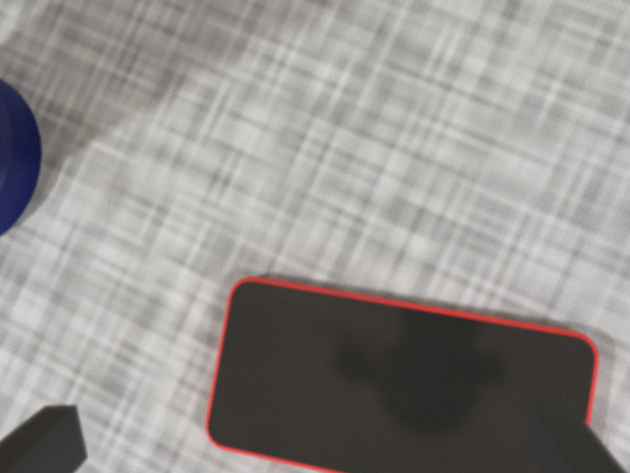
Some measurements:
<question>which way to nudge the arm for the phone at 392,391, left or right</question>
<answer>right</answer>
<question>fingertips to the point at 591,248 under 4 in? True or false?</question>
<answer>false</answer>
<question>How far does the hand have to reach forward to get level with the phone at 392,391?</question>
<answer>0.110 m</answer>
